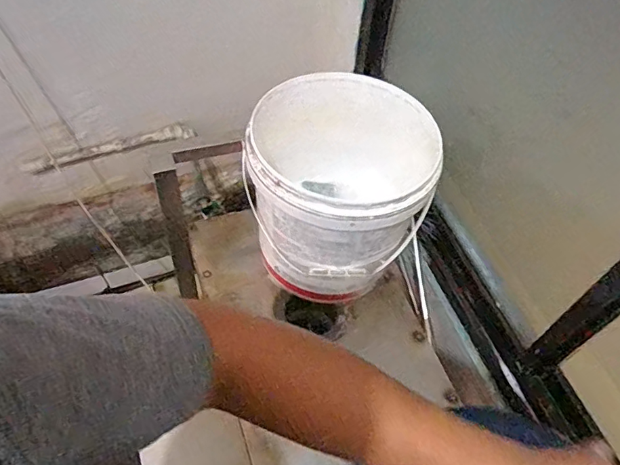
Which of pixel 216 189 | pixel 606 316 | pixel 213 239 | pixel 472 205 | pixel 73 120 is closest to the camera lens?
pixel 606 316

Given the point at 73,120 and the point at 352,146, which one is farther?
the point at 73,120

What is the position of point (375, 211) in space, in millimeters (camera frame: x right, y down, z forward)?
(93, -30, 699)

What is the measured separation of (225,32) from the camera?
3.995 feet

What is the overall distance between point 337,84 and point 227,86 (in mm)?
518

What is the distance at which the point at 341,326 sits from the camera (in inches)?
36.87

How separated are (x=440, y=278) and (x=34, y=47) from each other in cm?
93.4

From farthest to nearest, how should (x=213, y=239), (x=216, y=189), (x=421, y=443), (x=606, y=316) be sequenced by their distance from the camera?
(x=216, y=189) > (x=213, y=239) > (x=606, y=316) > (x=421, y=443)

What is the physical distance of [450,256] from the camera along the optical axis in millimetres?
936

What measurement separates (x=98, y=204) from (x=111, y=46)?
1.442 ft

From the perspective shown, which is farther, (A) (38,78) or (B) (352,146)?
(A) (38,78)

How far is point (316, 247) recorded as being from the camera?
2.554 feet

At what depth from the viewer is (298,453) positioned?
0.760 m

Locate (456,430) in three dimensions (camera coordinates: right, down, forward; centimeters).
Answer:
(11.0, 14.8, 36.9)

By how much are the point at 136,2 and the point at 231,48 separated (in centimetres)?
25.6

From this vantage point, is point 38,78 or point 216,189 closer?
point 38,78

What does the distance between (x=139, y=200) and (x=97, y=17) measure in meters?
0.499

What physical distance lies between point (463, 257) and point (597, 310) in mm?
284

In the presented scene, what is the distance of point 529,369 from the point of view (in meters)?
0.801

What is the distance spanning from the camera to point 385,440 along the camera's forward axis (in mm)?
355

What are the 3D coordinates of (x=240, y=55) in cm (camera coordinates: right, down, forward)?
(-17.6, -44.9, 126.1)

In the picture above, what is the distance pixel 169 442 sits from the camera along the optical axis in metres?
1.349

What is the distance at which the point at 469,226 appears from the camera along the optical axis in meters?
0.894
